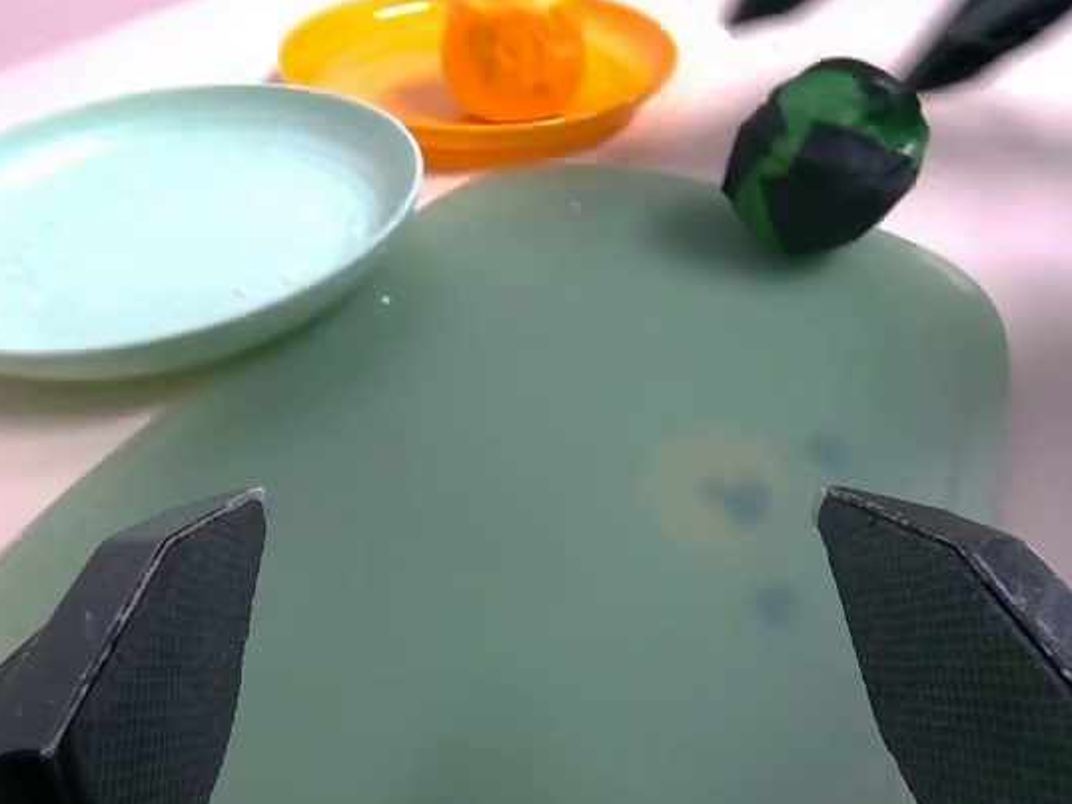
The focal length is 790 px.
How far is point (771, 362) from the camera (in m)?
0.232
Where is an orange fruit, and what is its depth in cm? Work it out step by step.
Position in the image: (512, 36)
Opposite edges: (442, 43), (583, 43)
Apparent span = 583 − 442 = 141 px
Real span ≈ 6.2 cm
Depth = focal length × real span / apparent span = 790 × 6.2 / 141 = 34.7 cm
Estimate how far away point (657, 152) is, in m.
0.335
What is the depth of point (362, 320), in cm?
25.1
